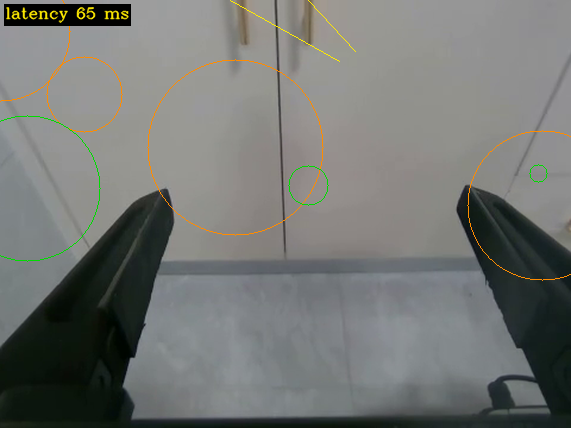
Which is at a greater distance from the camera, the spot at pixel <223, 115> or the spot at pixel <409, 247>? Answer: spot at pixel <409, 247>
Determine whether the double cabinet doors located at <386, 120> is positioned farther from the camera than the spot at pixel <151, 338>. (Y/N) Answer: N
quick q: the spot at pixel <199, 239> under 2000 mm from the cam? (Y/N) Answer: Y
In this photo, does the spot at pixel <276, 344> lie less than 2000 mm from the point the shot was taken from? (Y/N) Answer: Y
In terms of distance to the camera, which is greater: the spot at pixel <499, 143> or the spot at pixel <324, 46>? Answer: spot at pixel <499, 143>
